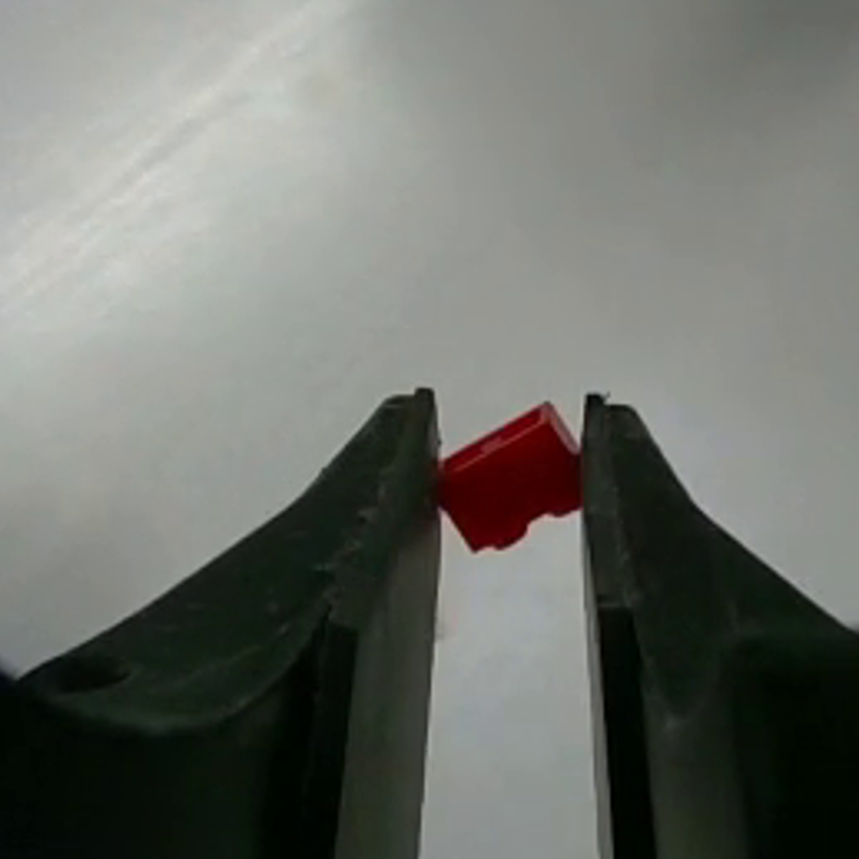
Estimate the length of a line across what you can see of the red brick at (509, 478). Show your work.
Real size ≈ 1.2 cm
Opposite edges: (484, 434), (533, 521)
Apparent size = sqrt((533 - 484)^2 + (521 - 434)^2) = 100 px
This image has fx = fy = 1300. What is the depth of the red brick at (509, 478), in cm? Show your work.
Distance from the camera = focal length * real size / apparent size = 1300 * 1.2 / 100 = 15.6 cm
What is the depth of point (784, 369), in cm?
37.1
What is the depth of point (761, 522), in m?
0.36
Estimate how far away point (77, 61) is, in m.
0.28
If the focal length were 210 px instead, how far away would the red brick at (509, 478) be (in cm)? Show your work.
Distance from the camera = focal length * real size / apparent size = 210 * 1.2 / 100 = 2.5 cm
